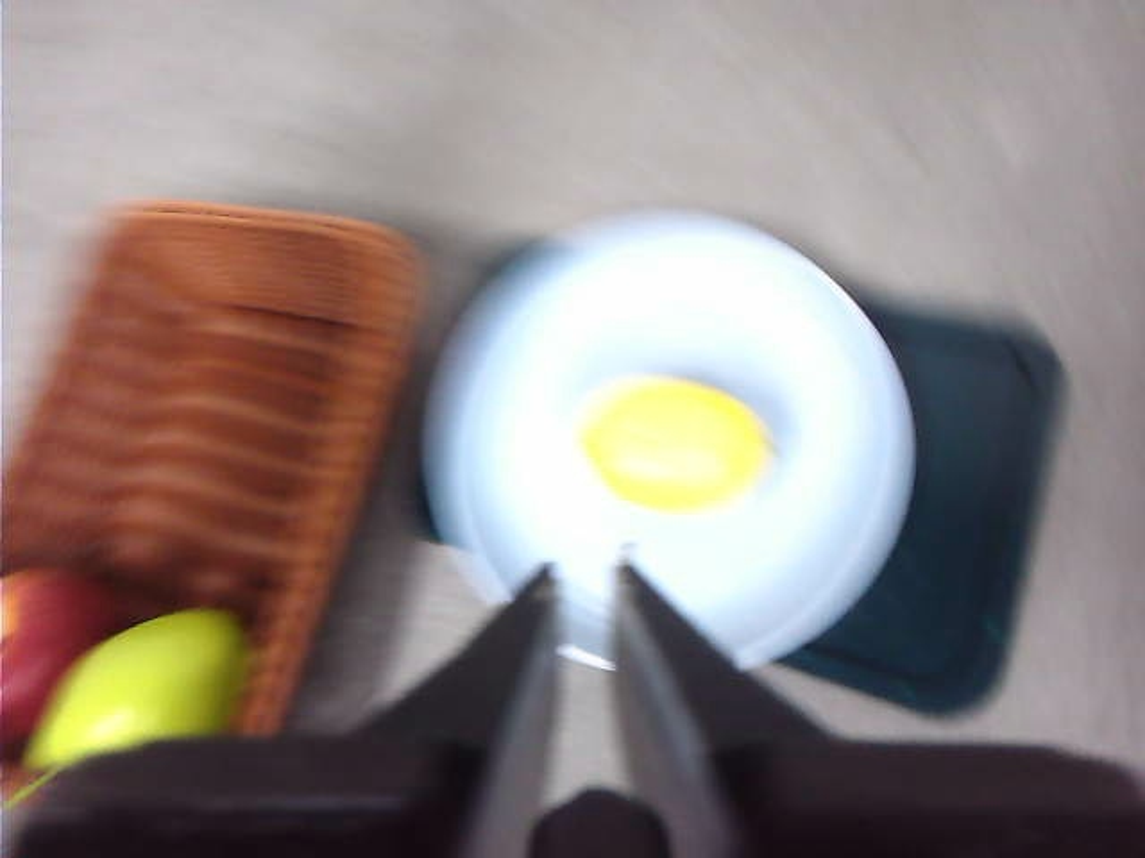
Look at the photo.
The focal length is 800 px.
I need the width of the lemon.
2.1 inches.
What distance separates the plate from the camera?
15.1 inches.
Let me know the length of the lemon.
3.0 inches.
